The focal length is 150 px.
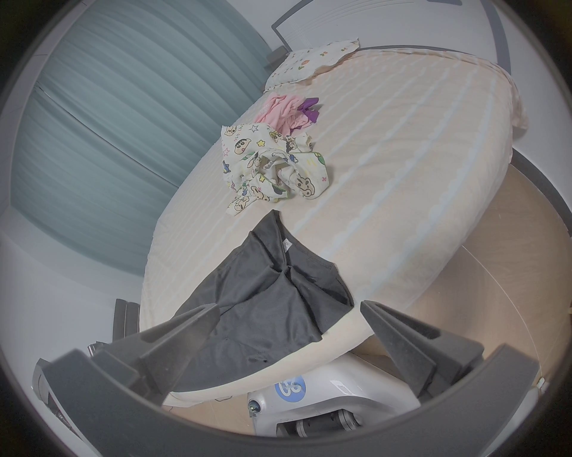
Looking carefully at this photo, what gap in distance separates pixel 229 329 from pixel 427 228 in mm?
351

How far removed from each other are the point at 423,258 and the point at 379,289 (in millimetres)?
68

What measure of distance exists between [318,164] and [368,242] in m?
0.152

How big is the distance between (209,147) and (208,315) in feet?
5.538

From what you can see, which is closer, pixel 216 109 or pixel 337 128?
pixel 337 128

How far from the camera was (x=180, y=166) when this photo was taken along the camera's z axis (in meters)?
1.316

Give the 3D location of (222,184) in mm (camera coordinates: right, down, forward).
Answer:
(-242, -167, 555)

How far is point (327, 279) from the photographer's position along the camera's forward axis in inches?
7.64

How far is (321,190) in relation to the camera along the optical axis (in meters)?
0.271

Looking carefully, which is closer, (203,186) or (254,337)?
(254,337)

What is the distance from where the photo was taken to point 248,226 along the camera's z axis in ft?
1.169

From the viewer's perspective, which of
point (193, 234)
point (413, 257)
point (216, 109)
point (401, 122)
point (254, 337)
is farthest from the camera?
point (216, 109)

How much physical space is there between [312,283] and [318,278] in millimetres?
13

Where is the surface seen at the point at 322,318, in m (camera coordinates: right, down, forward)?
(0.046, 0.113, 0.176)

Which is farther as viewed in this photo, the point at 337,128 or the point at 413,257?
the point at 337,128

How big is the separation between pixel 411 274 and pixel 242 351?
270mm

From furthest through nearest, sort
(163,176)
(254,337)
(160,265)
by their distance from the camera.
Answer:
1. (163,176)
2. (160,265)
3. (254,337)

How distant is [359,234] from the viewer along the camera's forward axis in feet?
0.673

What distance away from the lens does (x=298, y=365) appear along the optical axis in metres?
0.187

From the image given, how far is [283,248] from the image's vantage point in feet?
0.857

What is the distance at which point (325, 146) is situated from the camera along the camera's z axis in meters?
0.327

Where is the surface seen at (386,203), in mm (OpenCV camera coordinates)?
(145, -36, 198)

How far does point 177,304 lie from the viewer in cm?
41.0
